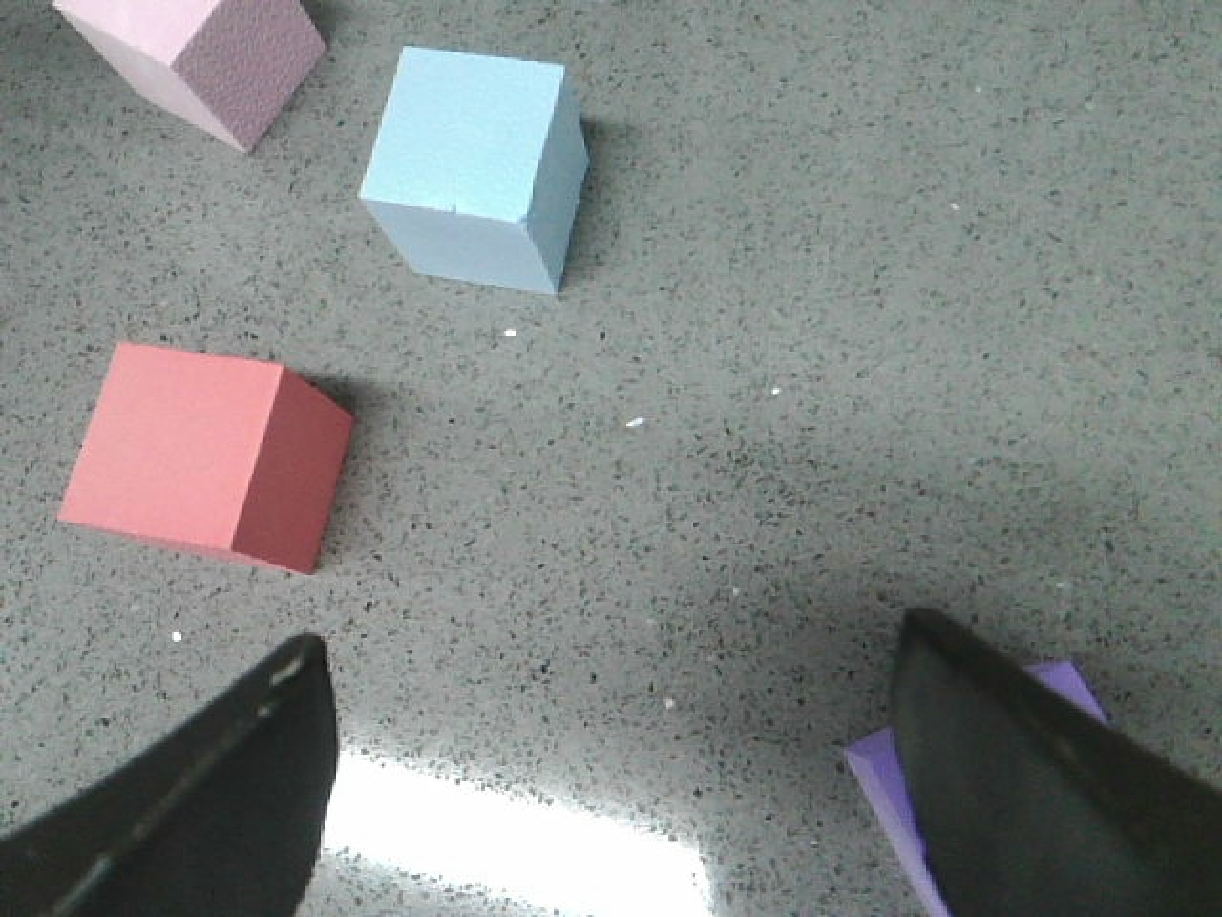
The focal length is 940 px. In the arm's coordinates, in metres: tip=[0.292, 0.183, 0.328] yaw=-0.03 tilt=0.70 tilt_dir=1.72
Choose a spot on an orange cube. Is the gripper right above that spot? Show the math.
Orange cube: at (210, 453)
Spot straight below the gripper: (723, 733)
Error right in the image ≈ -0.153 m
Error up in the image ≈ 0.086 m
Image right, in the arm's axes = (cos(yaw), sin(yaw)) = (cos(-0.03), sin(-0.03)) = (1.000, -0.030)
Image up, in the arm's axes = (-sin(yaw), cos(yaw)) = (0.030, 1.000)
Move = error right × image right + error up × image up = -0.153 × (1.000, -0.030) + 0.086 × (0.030, 1.000) = (-0.150, 0.091) m
Target = tip + move = (0.292, 0.183) + (-0.150, 0.091) = (0.142, 0.274) m
Length of the move = √((-0.150)² + 0.091²) = 0.175 m
Lined up (within 0.02 m)? 0.175 ≥ 0.02, so no
